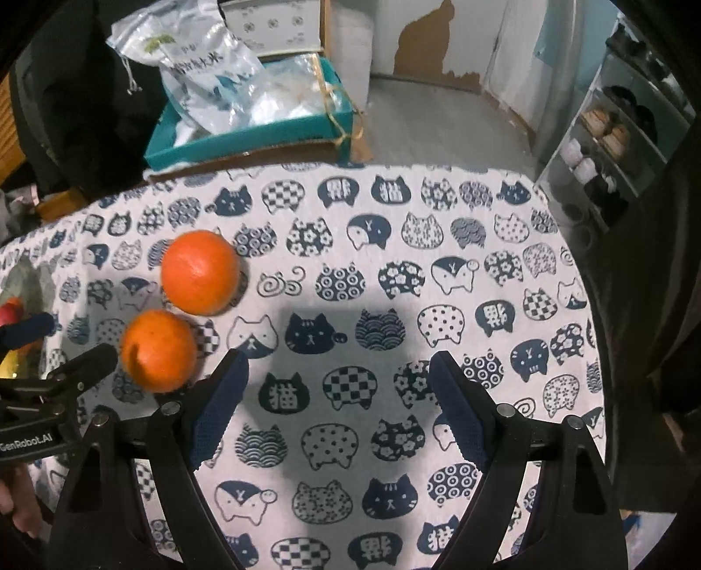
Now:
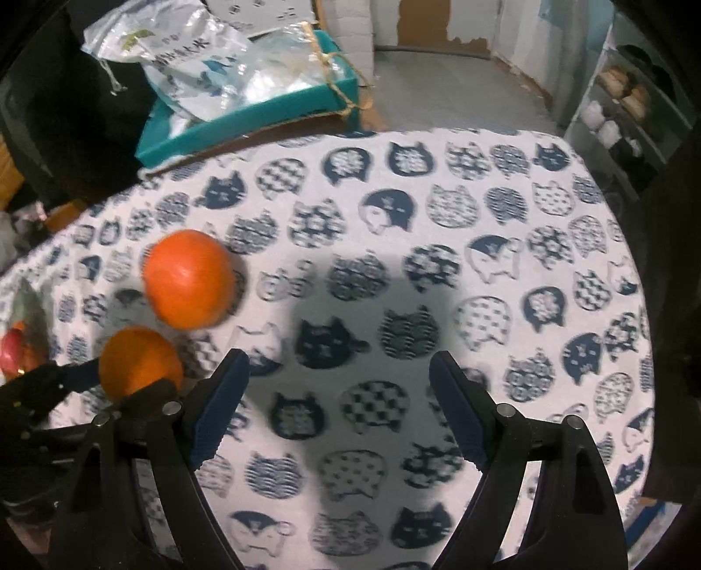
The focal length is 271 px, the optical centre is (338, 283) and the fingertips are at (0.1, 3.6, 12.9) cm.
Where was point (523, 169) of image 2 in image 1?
[487, 202]
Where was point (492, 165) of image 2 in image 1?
[459, 198]
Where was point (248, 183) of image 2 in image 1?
[254, 197]
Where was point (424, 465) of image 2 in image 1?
[390, 440]
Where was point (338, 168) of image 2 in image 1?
[331, 193]
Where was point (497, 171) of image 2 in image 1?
[463, 203]
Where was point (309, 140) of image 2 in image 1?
[309, 166]
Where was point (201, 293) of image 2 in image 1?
[210, 286]
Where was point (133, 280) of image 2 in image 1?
[141, 270]
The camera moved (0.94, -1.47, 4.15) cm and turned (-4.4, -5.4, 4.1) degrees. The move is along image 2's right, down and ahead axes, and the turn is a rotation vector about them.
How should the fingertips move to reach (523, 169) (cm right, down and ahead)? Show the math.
In image 1: (487, 202)
Lens distortion: too large to triangulate
Depth ≈ 18.4 cm
Right of the camera ≈ 16.5 cm
Down from the camera ≈ -10.2 cm
Offset = (right, down, depth) − fingertips = (16.5, -10.2, 18.4) − (0.1, 3.6, 12.9) = (16.4, -13.8, 5.5) cm
Is that point where the fingertips would close? no
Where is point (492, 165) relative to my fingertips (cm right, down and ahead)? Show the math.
In image 1: (459, 198)
Lens distortion: too large to triangulate
Depth ≈ 18.9 cm
Right of the camera ≈ 13.2 cm
Down from the camera ≈ -10.2 cm
Offset = (right, down, depth) − fingertips = (13.2, -10.2, 18.9) − (0.1, 3.6, 12.9) = (13.1, -13.8, 6.0) cm
Is that point where the fingertips would close? no
